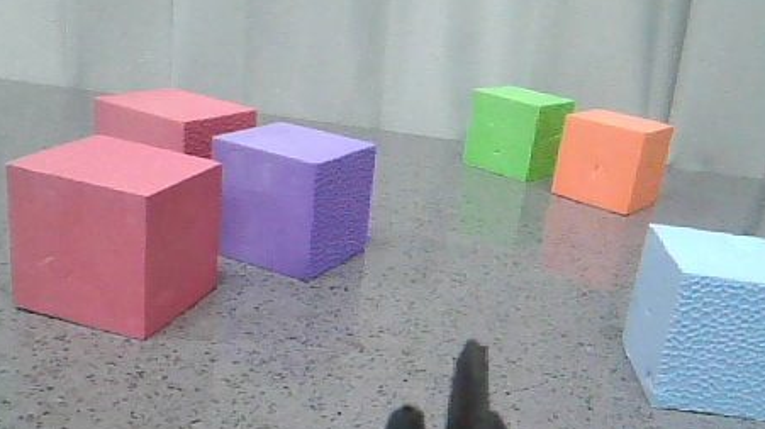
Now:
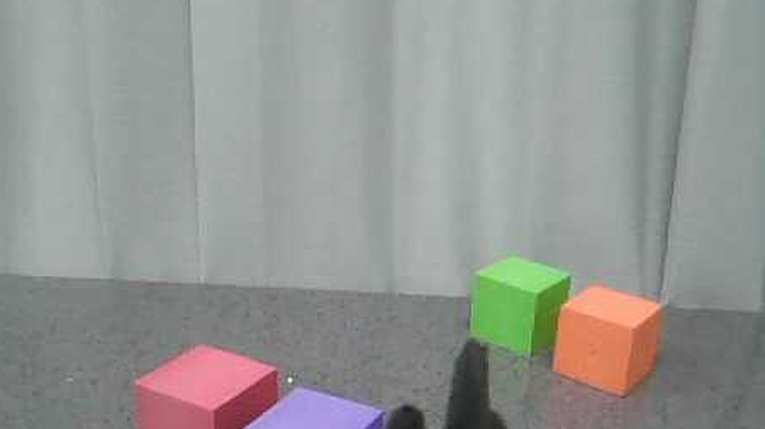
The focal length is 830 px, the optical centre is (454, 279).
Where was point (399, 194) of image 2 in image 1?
[394, 16]
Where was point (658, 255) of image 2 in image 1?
[664, 107]
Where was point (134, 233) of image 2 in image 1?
[101, 37]
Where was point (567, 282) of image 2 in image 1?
[570, 105]
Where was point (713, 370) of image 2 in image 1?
[719, 207]
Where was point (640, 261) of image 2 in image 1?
[643, 113]
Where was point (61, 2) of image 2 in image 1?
out of view
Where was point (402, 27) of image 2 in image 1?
out of view
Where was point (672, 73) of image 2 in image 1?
out of view
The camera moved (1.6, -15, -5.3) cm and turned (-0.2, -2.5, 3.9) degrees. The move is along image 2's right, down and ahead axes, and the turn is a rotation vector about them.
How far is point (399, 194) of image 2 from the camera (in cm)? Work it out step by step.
Same point in image 1: (394, 16)
Lens distortion: small
With the camera's turn undone = (394, 16) rotated by (0.2, 2.5, -3.9) degrees = (412, 17)
Parallax in y = 17 − 194 = -177 px
Pixels from centre = 17 − 279 = -262 px
Depth = (focal length × move down − pixels from centre × move ahead) / parallax = (830 × (-15) − (-262) × (-5.3)) / (-177) = (-12450 − 1388.6) / (-177) = -13838.6 / (-177) = 78.2 cm
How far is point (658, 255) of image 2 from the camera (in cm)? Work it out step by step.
Same point in image 1: (664, 107)
Lens distortion: small
With the camera's turn undone = (664, 107) rotated by (0.2, 2.5, -3.9) degrees = (691, 87)
Parallax in y = 87 − 255 = -168 px
Pixels from centre = 87 − 279 = -192 px
Depth = (focal length × move down − pixels from centre × move ahead) / parallax = (830 × (-15) − (-192) × (-5.3)) / (-168) = (-12450 − 1017.6) / (-168) = -13467.6 / (-168) = 80.2 cm
